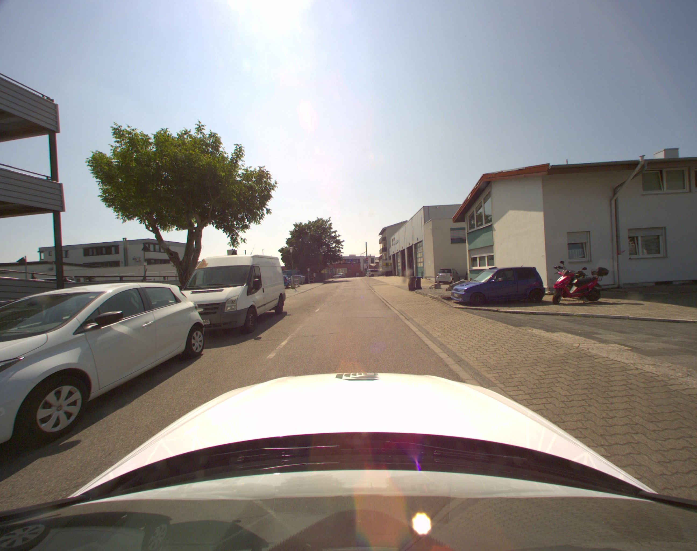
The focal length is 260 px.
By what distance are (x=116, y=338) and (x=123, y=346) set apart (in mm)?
141

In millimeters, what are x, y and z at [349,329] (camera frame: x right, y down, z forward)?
(-109, 1451, 6875)

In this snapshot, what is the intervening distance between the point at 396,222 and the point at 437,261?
38.1m

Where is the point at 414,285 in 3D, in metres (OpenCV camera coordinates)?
(4.23, 0.78, 18.09)

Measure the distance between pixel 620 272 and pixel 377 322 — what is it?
11.8 m

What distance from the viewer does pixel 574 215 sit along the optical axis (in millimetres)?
11651

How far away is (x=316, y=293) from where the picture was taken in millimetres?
21007

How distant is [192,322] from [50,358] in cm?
249

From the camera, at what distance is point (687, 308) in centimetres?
692

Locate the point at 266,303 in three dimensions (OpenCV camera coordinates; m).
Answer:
(-2.88, 0.96, 8.62)

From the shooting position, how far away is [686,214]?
38.2 ft

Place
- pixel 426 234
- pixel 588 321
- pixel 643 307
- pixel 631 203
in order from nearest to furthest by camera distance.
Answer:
1. pixel 588 321
2. pixel 643 307
3. pixel 631 203
4. pixel 426 234

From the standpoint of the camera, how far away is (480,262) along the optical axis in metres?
18.2

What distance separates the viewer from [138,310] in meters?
4.19

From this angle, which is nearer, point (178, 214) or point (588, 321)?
point (588, 321)

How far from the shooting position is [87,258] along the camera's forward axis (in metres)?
58.9

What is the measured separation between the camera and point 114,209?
48.5ft

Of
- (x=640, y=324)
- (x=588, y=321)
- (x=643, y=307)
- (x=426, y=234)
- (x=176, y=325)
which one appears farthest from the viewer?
(x=426, y=234)

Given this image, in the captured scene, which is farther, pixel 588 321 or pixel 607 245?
pixel 607 245

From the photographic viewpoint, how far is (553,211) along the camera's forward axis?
11.7 metres

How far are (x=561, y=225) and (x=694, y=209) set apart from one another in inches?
234

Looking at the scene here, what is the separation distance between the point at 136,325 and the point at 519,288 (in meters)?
11.2

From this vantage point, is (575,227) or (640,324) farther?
(575,227)
